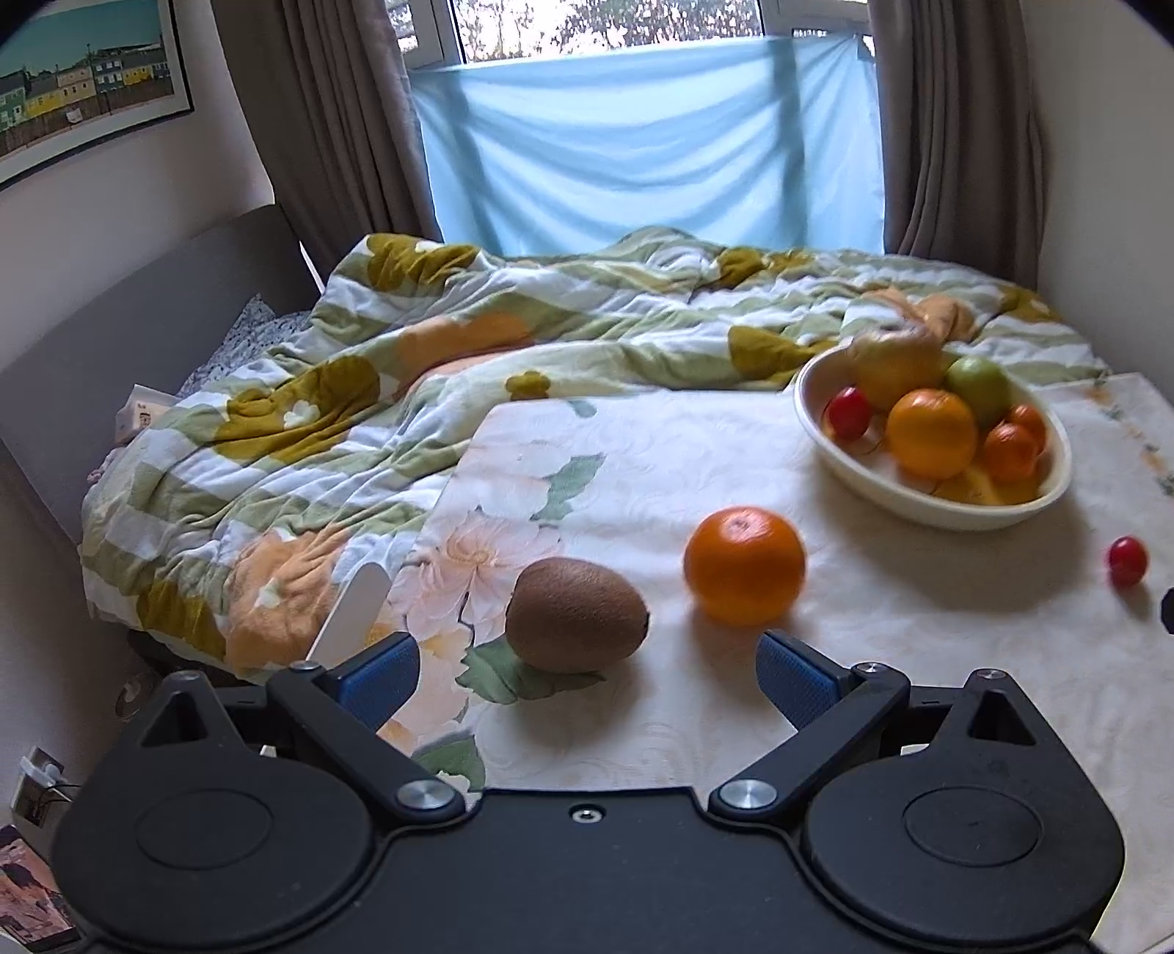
**Depth estimate for the brown kiwi, please.**
The brown kiwi has a depth from the camera of 22.2 cm.

**Width of the orange @ 743,558 please.**
From the image, the width of the orange @ 743,558 is estimated at 5.4 cm.

**Across, is the brown kiwi bigger than 10 cm?**
no

**Compute the depth of the orange @ 743,558 in camera coordinates.**
The z-distance from the camera to the orange @ 743,558 is 22.3 cm.

